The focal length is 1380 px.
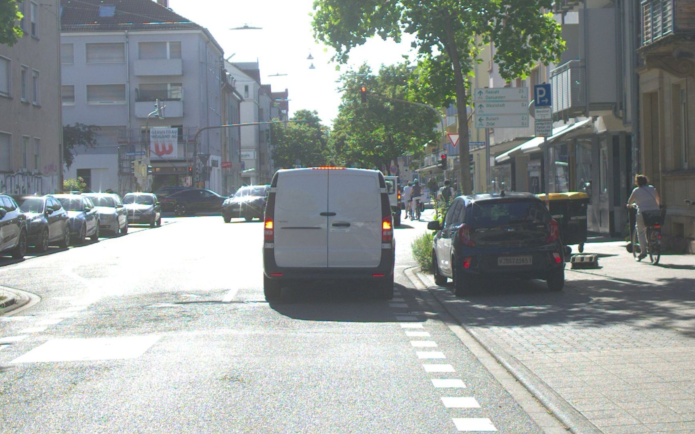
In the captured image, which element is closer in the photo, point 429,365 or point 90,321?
point 429,365

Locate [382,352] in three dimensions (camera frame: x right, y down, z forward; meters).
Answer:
(0.34, 1.32, 13.51)

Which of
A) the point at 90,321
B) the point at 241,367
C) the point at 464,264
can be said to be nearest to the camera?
the point at 241,367

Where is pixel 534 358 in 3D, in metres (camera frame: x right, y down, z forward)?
(1.75, 1.31, 12.94)

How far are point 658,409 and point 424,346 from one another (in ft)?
15.0

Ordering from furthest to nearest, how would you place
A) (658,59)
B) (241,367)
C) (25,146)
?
(25,146), (658,59), (241,367)

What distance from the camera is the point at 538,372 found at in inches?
469

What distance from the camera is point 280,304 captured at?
19.2 meters

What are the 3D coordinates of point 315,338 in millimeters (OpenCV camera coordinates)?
(-344, 1286, 14704)

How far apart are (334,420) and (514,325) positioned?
704 centimetres

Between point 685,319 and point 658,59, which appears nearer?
point 685,319

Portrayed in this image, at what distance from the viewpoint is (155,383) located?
11285 mm

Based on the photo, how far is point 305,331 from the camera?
15.5m

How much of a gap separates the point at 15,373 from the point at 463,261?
377 inches

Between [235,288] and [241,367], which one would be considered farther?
[235,288]

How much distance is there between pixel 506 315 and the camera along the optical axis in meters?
17.5

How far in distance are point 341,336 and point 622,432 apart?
21.0ft

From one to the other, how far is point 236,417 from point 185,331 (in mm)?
6394

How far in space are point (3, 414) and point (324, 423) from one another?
239 centimetres

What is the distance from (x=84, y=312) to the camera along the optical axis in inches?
735

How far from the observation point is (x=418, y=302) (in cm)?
1984

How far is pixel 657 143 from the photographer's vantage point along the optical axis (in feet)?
104

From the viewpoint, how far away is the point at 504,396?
1069 cm
